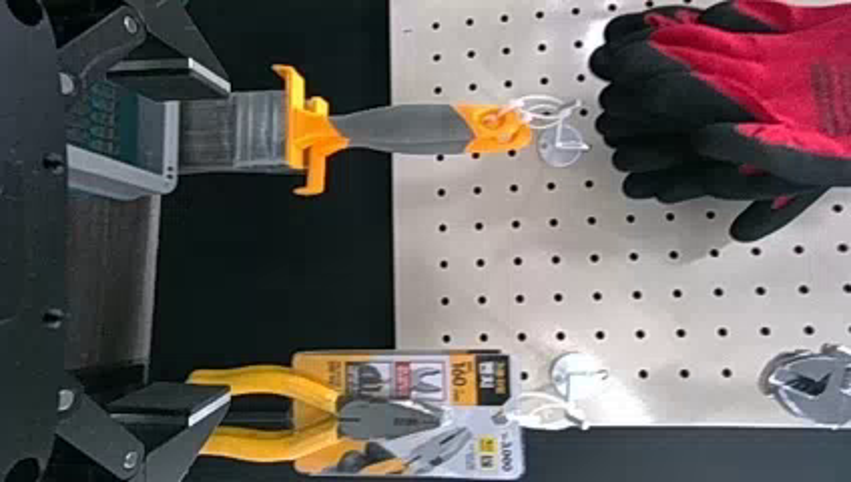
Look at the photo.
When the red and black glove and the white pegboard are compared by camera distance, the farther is the white pegboard.
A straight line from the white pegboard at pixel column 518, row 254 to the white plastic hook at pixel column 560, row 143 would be 0.09 meters long.
